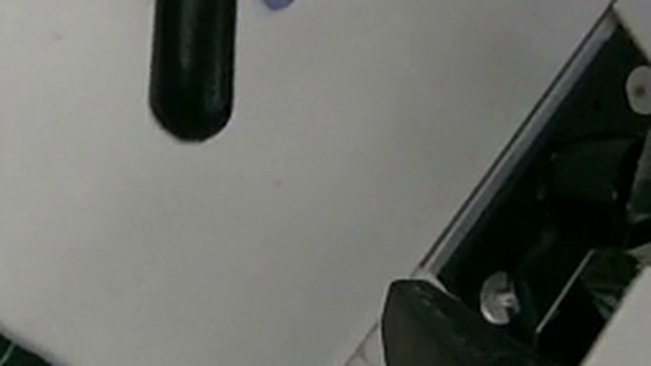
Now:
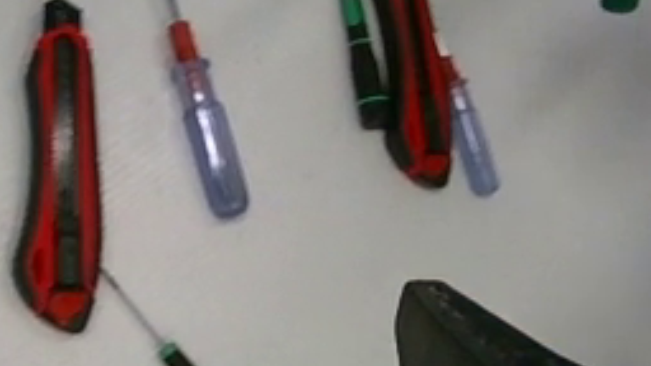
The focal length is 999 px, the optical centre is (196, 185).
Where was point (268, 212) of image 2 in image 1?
[11, 93]
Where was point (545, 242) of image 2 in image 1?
[359, 44]
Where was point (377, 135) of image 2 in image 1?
out of view
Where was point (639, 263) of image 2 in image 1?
[473, 41]
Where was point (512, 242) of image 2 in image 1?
[319, 54]
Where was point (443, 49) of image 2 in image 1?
out of view
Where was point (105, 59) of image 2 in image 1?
out of view
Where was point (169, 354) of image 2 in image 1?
out of view
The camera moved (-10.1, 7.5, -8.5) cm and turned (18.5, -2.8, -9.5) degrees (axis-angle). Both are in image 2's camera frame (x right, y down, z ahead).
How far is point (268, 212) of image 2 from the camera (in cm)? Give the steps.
Match in image 1: (11, 93)
Lens distortion: small
Corrected for the turn = (11, 93) rotated by (-18.5, 2.8, 9.5) degrees = (49, 392)
Disparity in x = 49 − 268 = -219 px
Pixels from centre = 49 − 196 = -147 px
Depth = (focal length × move right − pixels from centre × move ahead) / disparity = (999 × (-10.1) − (-147) × (-8.5)) / (-219) = (-10089.9 − 1249.5) / (-219) = -11339.4 / (-219) = 51.8 cm
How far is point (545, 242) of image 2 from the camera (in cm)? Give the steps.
Match in image 1: (359, 44)
Lens distortion: small
Corrected for the turn = (359, 44) rotated by (-18.5, 2.8, 9.5) degrees = (406, 402)
Disparity in y = 402 − 242 = 160 px
Pixels from centre = 402 − 185 = 217 px
Depth = (focal length × move down − pixels from centre × move ahead) / disparity = (999 × 7.5 − 217 × (-8.5)) / 160 = (7492.5 − (-1844.5)) / 160 = 9337 / 160 = 58.4 cm
